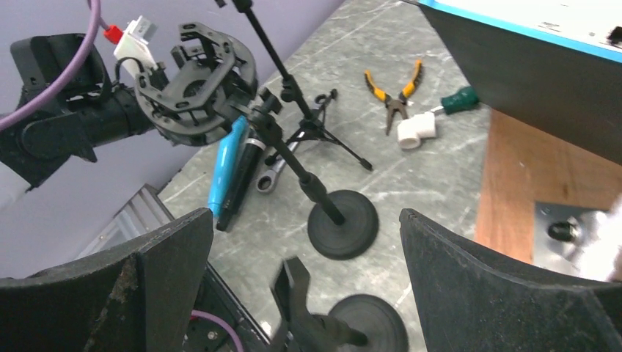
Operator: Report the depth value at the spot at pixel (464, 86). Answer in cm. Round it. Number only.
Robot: 54
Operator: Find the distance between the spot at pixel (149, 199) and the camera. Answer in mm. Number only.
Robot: 667
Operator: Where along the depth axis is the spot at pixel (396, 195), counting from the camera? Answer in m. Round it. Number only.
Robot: 0.48
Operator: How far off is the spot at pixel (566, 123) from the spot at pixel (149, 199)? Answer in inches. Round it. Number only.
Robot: 28
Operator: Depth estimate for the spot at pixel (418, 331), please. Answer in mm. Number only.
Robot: 386
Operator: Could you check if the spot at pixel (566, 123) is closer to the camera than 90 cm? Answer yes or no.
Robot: yes
